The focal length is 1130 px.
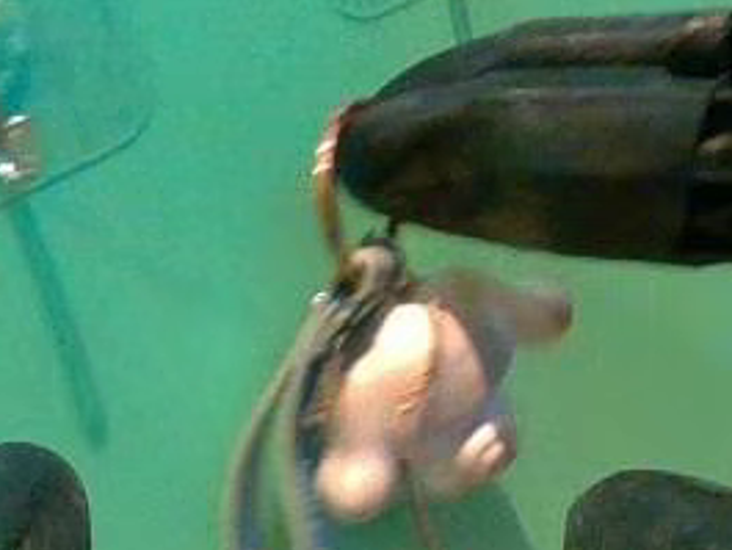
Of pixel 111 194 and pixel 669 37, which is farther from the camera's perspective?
pixel 111 194

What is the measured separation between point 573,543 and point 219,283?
93mm

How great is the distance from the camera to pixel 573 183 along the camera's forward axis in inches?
5.79

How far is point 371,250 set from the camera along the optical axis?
0.17 metres

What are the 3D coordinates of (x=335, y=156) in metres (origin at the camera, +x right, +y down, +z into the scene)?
(-0.005, -0.018, 0.181)

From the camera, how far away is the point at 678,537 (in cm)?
8.9

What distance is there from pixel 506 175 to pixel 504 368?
0.136ft

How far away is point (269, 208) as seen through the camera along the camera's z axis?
18.7 centimetres

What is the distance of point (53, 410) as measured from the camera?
173 mm

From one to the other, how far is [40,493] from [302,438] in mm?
95

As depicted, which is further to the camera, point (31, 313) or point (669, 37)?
point (31, 313)

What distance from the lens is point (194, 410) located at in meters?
0.19

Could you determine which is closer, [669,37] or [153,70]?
[669,37]

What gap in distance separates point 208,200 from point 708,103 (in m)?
0.08

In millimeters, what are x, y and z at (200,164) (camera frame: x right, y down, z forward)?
(-26, -17, 179)

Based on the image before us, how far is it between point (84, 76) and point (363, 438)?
0.07m

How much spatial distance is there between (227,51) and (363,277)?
41 millimetres

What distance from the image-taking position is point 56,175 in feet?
0.55

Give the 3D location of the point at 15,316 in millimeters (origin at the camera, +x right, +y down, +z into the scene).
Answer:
(-53, 6, 167)

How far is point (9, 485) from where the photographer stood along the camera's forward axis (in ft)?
0.29

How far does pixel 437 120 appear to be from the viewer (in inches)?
6.29
